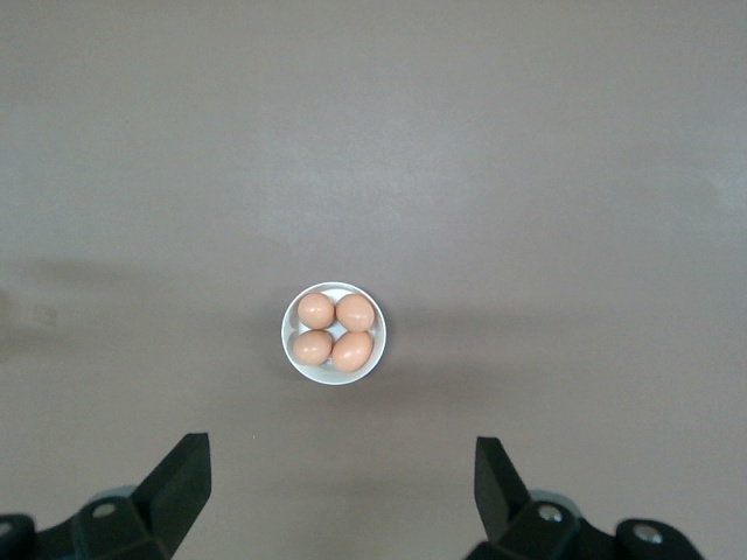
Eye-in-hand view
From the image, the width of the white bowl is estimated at 121 mm.
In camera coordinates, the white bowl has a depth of 534 mm.
